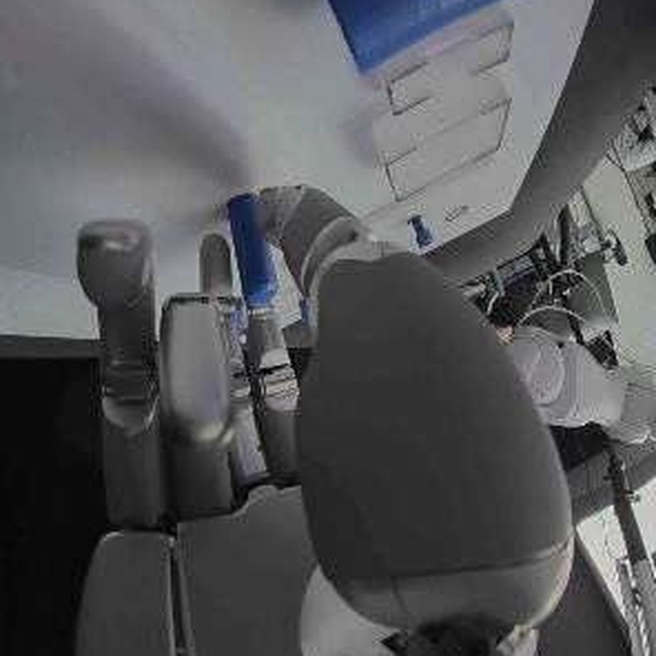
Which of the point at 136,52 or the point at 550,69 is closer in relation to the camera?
the point at 136,52

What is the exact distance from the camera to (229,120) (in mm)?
97

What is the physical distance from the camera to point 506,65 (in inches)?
4.27

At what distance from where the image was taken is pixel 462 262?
498 mm

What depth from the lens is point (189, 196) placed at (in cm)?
12.2

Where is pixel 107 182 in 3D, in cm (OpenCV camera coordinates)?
(-8.7, -4.4, 9.2)

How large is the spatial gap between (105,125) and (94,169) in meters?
0.018

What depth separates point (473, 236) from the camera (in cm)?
37.8

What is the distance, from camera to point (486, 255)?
518 mm

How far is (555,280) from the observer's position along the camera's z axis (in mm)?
728

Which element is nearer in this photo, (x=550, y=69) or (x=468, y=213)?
(x=550, y=69)

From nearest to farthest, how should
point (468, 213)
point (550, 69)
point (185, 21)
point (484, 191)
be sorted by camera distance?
1. point (185, 21)
2. point (550, 69)
3. point (484, 191)
4. point (468, 213)

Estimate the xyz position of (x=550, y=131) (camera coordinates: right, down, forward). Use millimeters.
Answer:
(191, -133, 189)

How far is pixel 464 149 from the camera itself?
13.4cm

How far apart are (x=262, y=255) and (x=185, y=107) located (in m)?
0.056

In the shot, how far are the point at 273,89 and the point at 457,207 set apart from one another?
198 mm

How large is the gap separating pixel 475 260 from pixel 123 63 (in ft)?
1.888

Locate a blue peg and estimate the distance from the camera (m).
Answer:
(251,249), 0.120 m
